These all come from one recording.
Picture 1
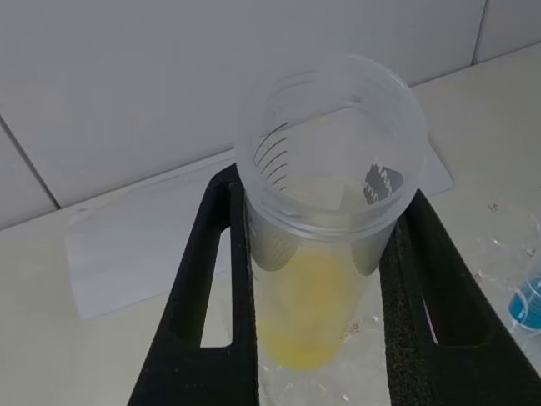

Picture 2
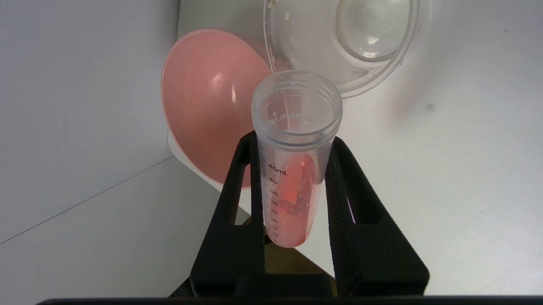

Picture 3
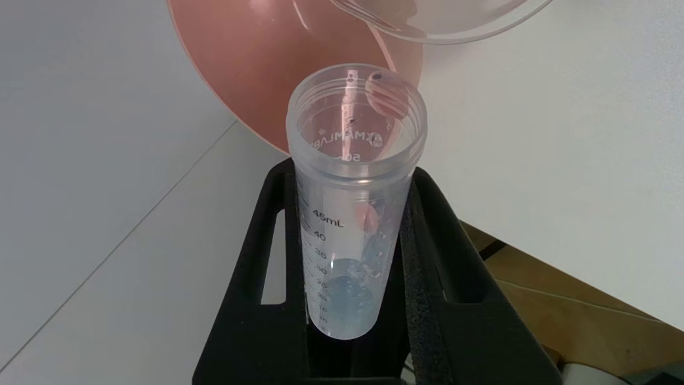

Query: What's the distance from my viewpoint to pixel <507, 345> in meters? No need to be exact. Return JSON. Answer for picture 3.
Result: {"value_m": 0.07}
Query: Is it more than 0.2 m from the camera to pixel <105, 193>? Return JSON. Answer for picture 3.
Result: {"value": true}
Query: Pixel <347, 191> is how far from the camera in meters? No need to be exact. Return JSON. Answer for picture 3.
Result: {"value_m": 0.11}
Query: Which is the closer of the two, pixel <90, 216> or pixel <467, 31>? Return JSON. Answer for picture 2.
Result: {"value": "pixel <467, 31>"}
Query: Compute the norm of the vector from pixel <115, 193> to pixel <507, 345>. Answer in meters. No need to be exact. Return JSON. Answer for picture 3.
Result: {"value_m": 0.35}
